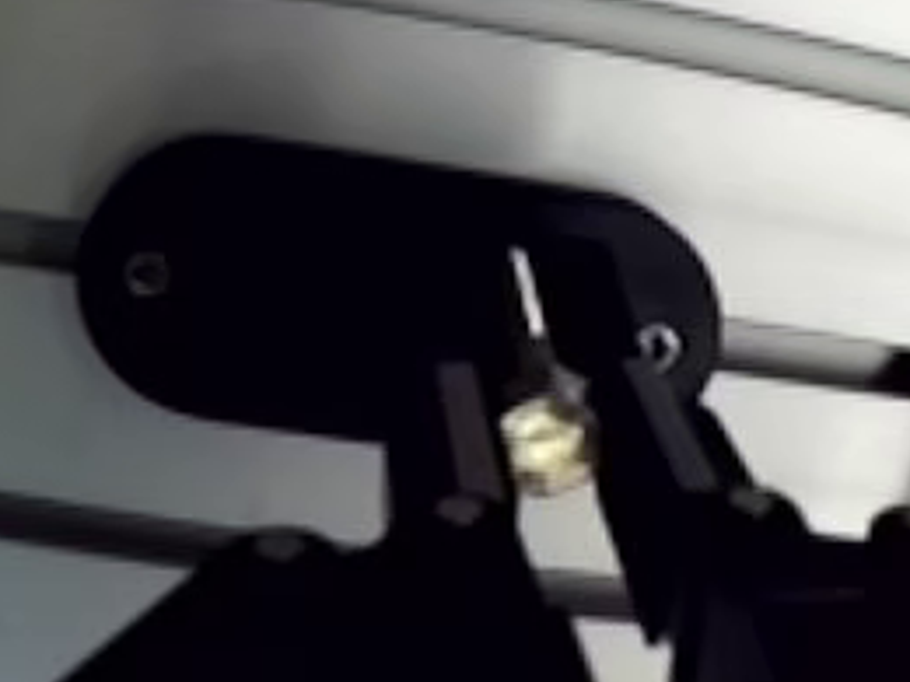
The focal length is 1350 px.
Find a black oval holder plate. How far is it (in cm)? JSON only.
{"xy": [274, 257], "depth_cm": 20.7}
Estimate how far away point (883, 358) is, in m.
0.231
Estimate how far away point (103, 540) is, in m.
0.235
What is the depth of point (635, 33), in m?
0.215
